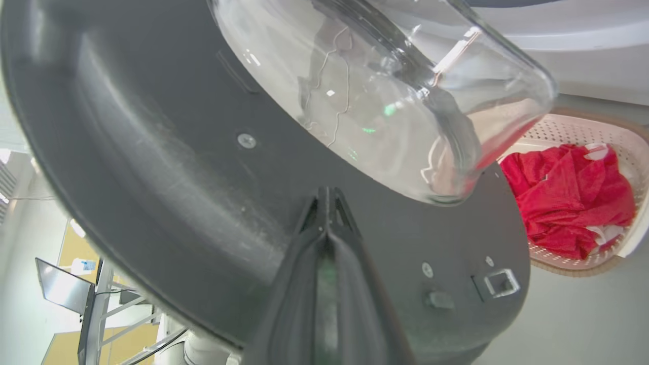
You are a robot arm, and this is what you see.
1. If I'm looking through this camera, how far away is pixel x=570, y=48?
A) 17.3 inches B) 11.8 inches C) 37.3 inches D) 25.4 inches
B
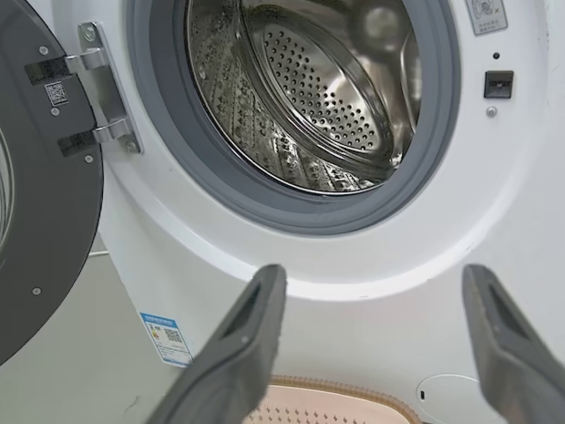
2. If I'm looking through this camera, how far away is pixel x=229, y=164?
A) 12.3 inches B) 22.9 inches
B
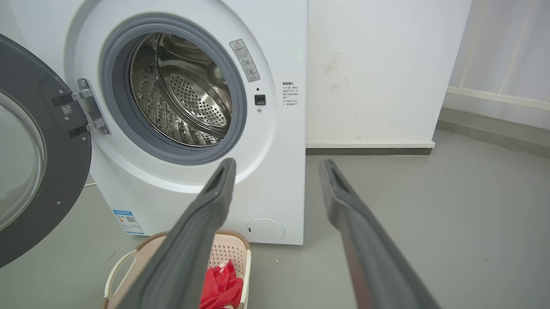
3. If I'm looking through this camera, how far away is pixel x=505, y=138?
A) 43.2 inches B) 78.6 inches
A
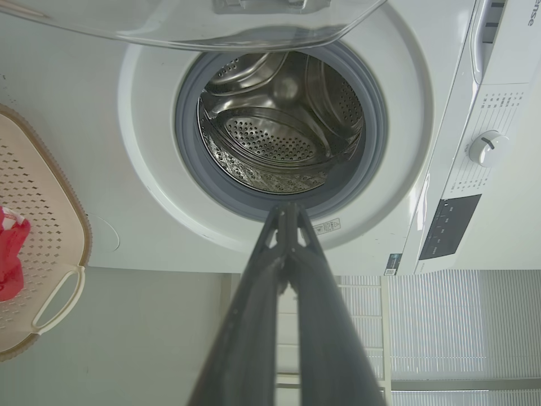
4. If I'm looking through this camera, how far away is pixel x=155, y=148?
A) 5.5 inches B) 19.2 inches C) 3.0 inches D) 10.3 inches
B
